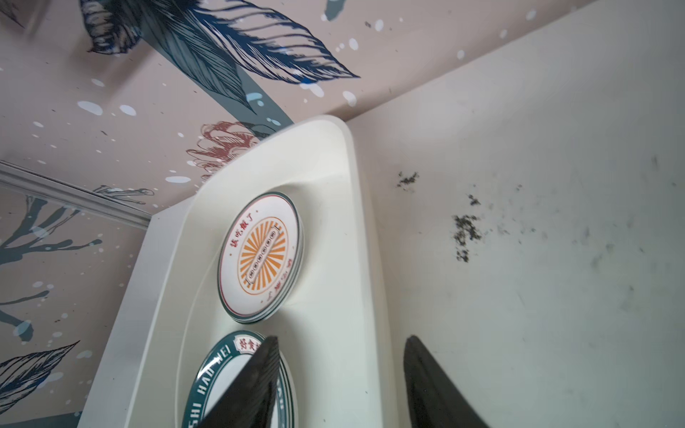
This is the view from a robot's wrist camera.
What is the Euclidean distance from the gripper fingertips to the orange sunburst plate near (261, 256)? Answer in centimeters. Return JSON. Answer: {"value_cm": 30}
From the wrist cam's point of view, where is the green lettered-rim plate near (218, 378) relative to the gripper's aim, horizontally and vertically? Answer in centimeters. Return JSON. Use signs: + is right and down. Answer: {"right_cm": -16, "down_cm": 25}
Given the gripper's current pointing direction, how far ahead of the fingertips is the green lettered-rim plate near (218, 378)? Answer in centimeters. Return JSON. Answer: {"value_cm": 13}
